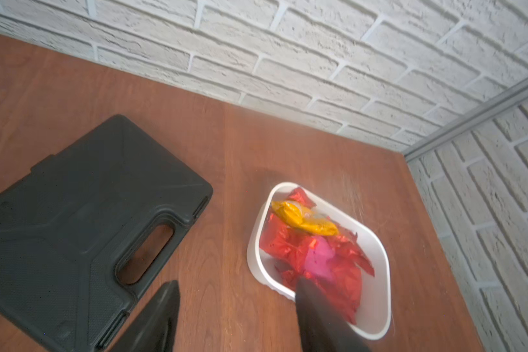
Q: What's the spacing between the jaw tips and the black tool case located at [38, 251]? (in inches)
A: 9.8 in
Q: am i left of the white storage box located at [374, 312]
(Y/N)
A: Y
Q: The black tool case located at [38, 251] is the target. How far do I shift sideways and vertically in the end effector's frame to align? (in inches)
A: 8.2 in left and 3.5 in down
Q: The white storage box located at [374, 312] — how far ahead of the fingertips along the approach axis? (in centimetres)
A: 15.1 cm
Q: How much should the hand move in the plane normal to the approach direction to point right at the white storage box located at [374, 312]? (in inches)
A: 8.7 in right and 10.8 in down
